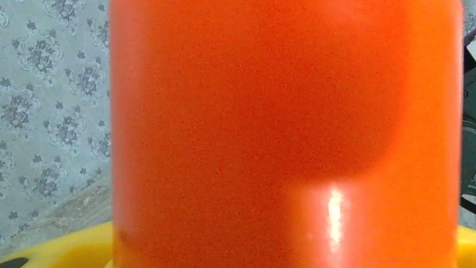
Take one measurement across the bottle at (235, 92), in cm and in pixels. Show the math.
Actual span ≈ 5.5 cm
Edges: (111, 92), (461, 92)
Apparent span = 461 - 111 = 350 px
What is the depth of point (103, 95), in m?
0.622
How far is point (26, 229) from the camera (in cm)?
51.7
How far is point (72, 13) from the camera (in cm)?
54.8
